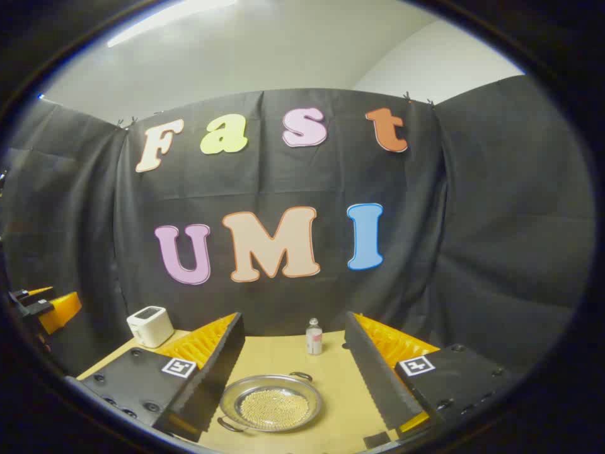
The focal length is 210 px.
What's the straight distance from the surface at (309, 282) over to the small bottle near (314, 337)? No need to be exact. approximately 26 centimeters
Give a pixel on a wooden table, and its distance along the optical axis in cm. (276, 353), 66 centimeters
Determine whether the surface at (342, 364) or the surface at (247, 284) is closer to the camera. the surface at (342, 364)
